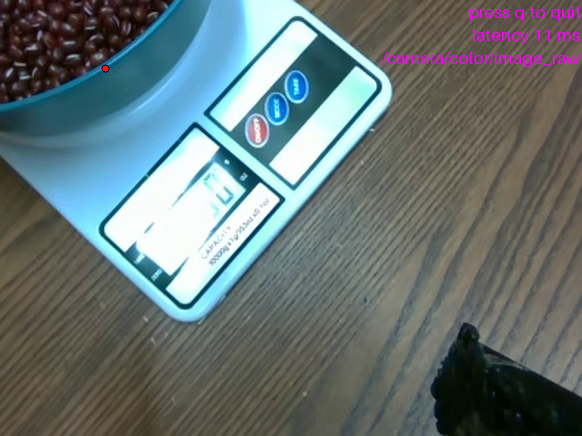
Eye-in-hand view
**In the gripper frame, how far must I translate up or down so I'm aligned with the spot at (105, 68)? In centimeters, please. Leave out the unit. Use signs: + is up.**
+4.3

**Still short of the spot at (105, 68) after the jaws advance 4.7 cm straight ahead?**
yes

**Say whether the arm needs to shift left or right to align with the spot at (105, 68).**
left

